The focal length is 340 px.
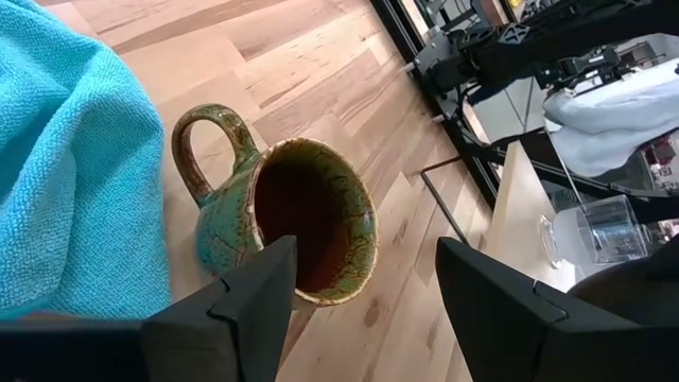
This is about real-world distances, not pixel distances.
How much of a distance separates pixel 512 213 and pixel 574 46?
0.911ft

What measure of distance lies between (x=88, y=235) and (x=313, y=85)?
28.7 centimetres

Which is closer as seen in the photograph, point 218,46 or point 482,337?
point 482,337

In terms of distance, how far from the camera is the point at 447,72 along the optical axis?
0.605m

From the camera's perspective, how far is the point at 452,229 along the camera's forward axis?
570 millimetres

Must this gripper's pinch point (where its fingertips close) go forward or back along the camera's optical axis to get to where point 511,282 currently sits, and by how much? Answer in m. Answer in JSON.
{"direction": "back", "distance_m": 0.037}

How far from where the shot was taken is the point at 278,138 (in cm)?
35.1

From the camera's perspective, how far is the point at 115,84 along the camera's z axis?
0.208 meters

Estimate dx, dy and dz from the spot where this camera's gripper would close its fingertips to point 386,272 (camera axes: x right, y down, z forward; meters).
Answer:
(0.044, 0.076, 0.309)

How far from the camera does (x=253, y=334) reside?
2.73 inches

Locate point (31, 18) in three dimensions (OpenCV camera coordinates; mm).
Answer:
(-180, -102, 198)

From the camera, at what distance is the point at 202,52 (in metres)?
0.312

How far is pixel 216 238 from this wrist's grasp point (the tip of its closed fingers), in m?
0.121

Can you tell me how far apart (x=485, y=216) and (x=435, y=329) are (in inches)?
12.04

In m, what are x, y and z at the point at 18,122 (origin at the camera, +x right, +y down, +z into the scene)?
(-0.171, -0.038, 0.180)

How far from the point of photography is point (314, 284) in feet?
0.762

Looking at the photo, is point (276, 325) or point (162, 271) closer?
point (276, 325)

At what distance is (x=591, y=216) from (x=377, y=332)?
0.894 feet

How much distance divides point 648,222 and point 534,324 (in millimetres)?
715

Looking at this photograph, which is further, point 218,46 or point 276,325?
point 218,46

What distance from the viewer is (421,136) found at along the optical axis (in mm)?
578

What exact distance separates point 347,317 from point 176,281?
17.7 cm

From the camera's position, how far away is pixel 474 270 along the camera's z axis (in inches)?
3.18

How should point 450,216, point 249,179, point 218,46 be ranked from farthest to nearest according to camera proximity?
1. point 450,216
2. point 218,46
3. point 249,179

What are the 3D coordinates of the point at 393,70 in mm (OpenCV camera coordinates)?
(85, -205, 569)

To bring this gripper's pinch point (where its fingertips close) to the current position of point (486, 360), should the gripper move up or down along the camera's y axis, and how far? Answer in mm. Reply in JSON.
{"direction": "down", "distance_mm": 19}

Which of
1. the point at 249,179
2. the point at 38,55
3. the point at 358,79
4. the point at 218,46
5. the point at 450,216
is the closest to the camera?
the point at 249,179
